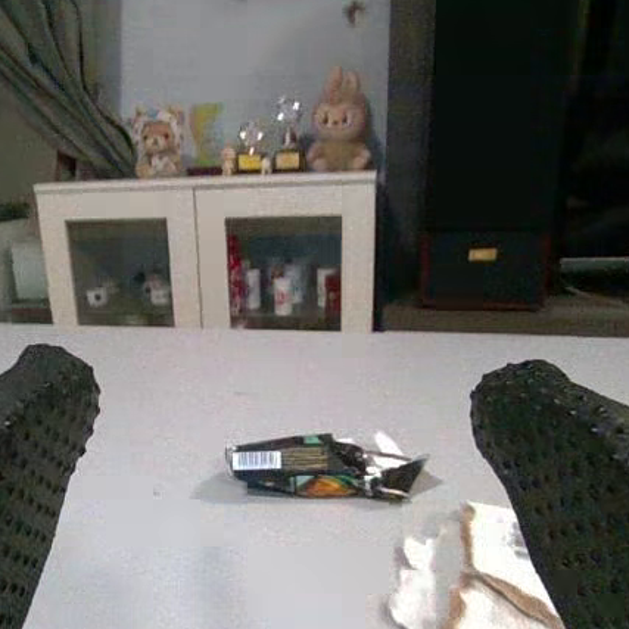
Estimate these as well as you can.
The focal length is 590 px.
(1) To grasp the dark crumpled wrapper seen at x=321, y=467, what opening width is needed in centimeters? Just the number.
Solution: 4.0
